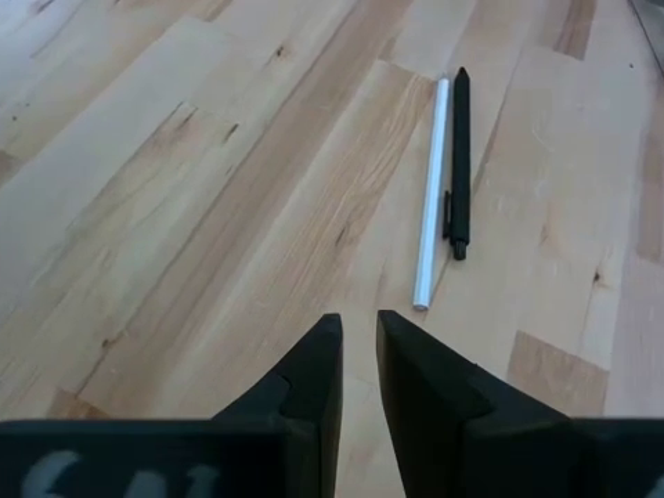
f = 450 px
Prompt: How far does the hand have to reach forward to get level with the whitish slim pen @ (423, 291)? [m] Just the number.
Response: 0.102

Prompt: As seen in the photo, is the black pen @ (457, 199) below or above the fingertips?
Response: above

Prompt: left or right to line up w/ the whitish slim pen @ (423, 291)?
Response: right

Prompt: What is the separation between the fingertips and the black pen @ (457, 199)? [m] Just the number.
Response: 0.158

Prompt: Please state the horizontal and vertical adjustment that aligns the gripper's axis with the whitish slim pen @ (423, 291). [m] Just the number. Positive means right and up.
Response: [0.042, -0.036]

